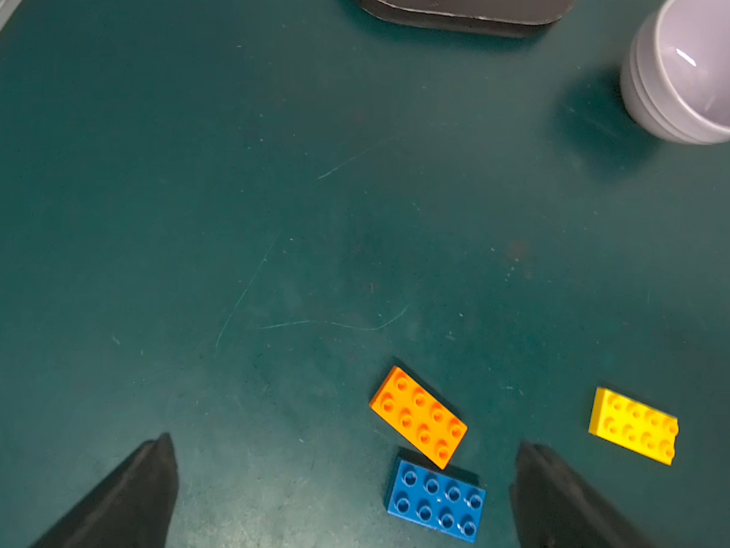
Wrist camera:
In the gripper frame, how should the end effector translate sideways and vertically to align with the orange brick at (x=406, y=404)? right: 0.041 m, down: 0.138 m
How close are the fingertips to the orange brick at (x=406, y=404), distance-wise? 0.205 m
